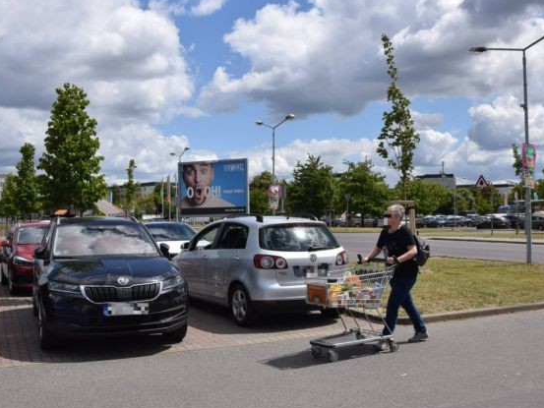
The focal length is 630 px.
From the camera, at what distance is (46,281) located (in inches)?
294

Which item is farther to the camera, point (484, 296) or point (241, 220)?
point (484, 296)

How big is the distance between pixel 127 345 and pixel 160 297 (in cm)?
107

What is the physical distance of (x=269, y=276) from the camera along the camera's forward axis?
8.81 metres

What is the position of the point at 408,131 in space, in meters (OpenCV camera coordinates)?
(3.71, -1.98, 17.49)

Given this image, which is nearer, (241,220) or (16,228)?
(241,220)

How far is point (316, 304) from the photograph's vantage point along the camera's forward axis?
733cm

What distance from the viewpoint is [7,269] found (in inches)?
550

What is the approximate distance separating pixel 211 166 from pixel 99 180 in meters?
7.52

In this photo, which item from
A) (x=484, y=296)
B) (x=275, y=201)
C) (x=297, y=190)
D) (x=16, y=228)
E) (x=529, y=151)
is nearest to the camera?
(x=484, y=296)

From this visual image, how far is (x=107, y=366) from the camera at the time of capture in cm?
691

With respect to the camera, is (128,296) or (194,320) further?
(194,320)

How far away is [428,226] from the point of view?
79.4 metres

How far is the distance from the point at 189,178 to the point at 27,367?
28.5m

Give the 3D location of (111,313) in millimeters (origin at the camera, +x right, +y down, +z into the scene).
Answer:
(-1847, 1259, 7160)

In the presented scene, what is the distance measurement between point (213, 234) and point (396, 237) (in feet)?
15.3

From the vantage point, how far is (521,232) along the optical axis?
173ft

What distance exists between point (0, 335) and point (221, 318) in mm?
3373

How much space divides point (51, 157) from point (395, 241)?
32406mm

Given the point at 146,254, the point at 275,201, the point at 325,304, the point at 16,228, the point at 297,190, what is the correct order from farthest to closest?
the point at 297,190, the point at 275,201, the point at 16,228, the point at 146,254, the point at 325,304

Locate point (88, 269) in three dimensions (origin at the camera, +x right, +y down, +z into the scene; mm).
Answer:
(-2258, 809, 7617)

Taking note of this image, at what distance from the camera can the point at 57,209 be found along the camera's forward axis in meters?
37.6

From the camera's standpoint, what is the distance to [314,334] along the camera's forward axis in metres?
8.77
